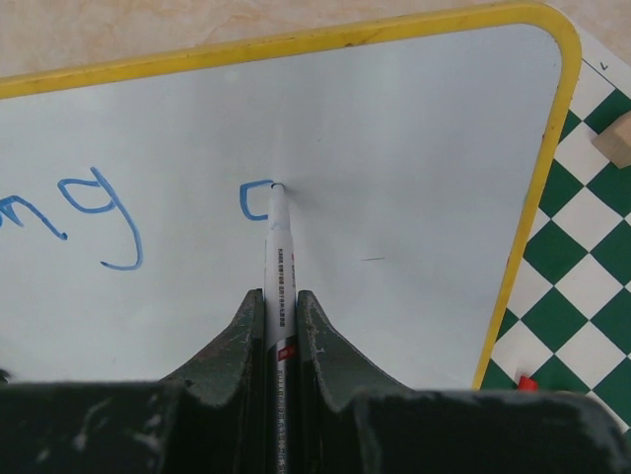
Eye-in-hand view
Query: Find the depth of the surface at 192,82.
1. 4 in
2. 6 in
Result: 2
Query: Please report the distance between the lens and the surface at 553,231.
1. 26 in
2. 13 in
Result: 2
Query: What's the camera's distance to the surface at 322,126?
1. 11 in
2. 6 in
Result: 2
Query: If I'm looking through this camera, how far away is the surface at 610,277?
1. 13 in
2. 7 in
Result: 1
Query: Depth to the surface at 233,373, please.
1. 4 in
2. 3 in
Result: 2
Query: is the surface at 231,314 behind the surface at 315,178 depth-wise
1. Yes
2. No
Result: 1
Query: I'd like to know the distance between the surface at 231,314 and the surface at 322,126.
1. 5 in
2. 8 in
Result: 1
